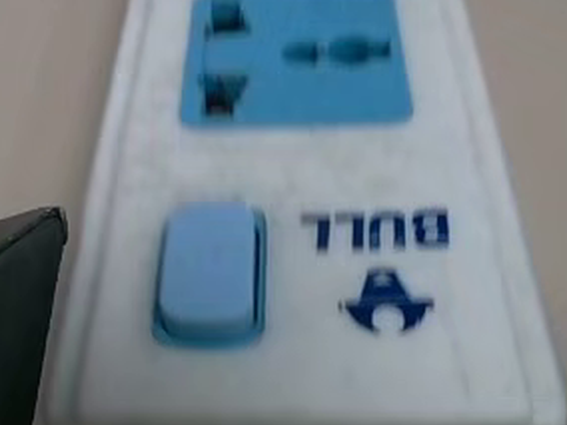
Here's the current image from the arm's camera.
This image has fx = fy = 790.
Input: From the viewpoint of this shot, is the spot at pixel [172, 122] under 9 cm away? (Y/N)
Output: N
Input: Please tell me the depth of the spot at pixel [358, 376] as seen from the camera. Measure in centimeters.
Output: Its depth is about 8.8 cm.
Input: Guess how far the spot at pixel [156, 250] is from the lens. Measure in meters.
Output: Maybe 0.099 m.
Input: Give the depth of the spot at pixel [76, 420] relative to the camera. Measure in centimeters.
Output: I'd estimate 8.6 cm.
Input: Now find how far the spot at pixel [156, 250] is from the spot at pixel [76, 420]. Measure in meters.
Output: ~0.023 m
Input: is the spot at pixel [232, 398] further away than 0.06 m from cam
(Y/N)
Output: Y
